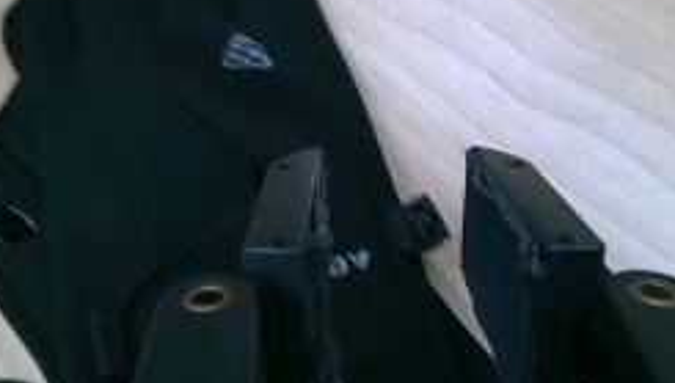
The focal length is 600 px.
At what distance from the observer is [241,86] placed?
189 mm

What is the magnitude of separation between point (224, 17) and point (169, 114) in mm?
38

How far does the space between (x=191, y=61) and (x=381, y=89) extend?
0.063 metres

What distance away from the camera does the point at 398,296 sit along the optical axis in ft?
0.541

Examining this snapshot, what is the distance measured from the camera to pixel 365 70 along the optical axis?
0.649ft

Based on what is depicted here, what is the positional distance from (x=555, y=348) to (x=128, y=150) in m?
0.149

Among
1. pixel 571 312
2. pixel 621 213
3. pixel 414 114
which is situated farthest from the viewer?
pixel 414 114

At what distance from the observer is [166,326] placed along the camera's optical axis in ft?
0.216

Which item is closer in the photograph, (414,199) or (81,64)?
(414,199)

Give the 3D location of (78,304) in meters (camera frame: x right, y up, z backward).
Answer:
(-0.073, -0.032, -0.173)

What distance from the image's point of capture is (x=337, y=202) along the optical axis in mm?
172

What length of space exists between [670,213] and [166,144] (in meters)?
0.150

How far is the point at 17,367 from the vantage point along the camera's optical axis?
187 millimetres

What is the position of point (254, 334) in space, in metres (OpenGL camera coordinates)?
(-0.009, -0.015, -0.064)

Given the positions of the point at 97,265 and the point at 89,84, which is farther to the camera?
the point at 89,84

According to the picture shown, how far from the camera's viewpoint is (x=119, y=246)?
17.7 centimetres

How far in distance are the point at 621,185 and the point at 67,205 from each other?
0.166m

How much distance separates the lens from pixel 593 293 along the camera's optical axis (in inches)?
2.85

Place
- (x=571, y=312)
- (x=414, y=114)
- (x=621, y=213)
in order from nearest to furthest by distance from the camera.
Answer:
(x=571, y=312) < (x=621, y=213) < (x=414, y=114)

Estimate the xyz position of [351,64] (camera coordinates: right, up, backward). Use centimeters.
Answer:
(0.5, 4.3, -20.0)

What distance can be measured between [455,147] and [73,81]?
12.9 centimetres

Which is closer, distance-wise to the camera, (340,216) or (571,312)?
(571,312)

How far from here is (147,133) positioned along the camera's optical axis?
0.189 metres
